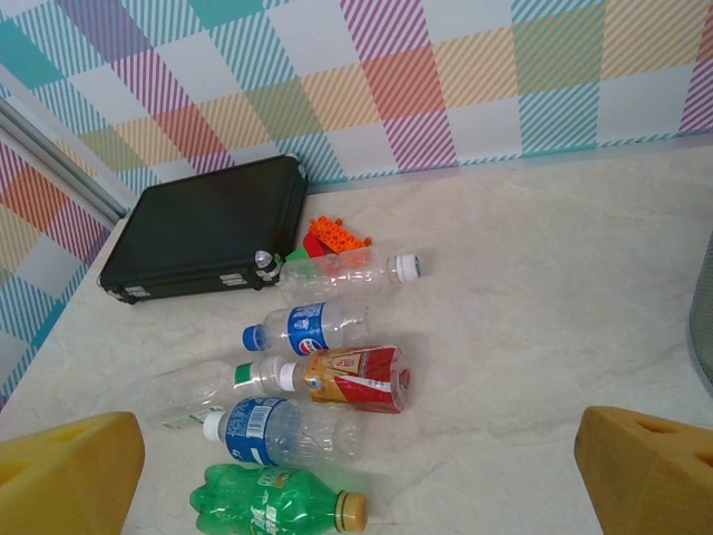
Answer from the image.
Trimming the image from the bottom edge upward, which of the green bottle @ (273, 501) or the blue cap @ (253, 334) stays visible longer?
the blue cap
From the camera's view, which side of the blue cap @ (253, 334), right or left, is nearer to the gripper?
right
